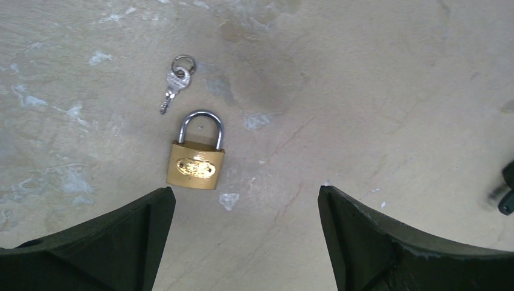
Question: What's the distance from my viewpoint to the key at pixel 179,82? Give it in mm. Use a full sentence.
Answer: Seen from the camera, the key at pixel 179,82 lies at a depth of 171 mm.

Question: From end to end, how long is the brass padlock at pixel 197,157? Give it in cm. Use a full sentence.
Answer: The object referred to as the brass padlock at pixel 197,157 is roughly 5.7 cm long.

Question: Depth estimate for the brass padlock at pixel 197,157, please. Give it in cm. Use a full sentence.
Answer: The distance between the lens and the brass padlock at pixel 197,157 is 18.2 cm.

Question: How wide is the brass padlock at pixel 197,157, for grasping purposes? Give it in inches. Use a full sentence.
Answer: In reality, the brass padlock at pixel 197,157 is 1.4 in wide.

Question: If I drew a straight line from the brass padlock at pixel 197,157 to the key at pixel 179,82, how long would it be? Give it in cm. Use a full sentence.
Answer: A straight line from the brass padlock at pixel 197,157 to the key at pixel 179,82 would be 5.2 cm long.

